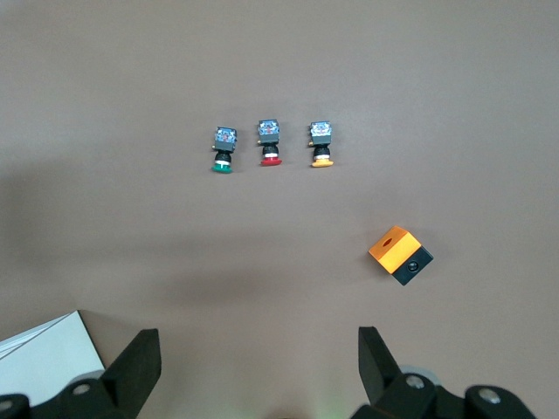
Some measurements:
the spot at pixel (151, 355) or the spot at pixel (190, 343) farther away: The spot at pixel (190, 343).
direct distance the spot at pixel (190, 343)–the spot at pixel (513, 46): 82.3 cm.
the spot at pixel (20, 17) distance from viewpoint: 61.0 cm.
